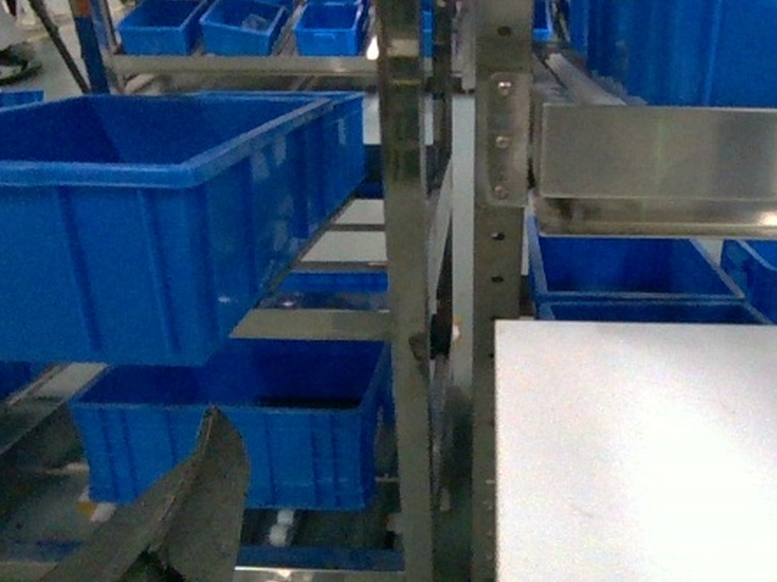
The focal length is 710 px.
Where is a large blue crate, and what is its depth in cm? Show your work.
Pixel: (316, 461)
Edge pixels: (76, 421), (375, 426)
Size in the image = sqrt((375 - 76)^2 + (426 - 421)^2) = 299 px
True size: about 41.8 cm
Depth = focal length * true size / size in the image = 710 * 41.8 / 299 = 99.3 cm
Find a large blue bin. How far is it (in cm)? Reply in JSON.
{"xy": [769, 269], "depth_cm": 134.8}
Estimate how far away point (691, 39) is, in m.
0.510
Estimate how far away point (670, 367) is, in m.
0.561
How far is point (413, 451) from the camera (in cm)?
83.7
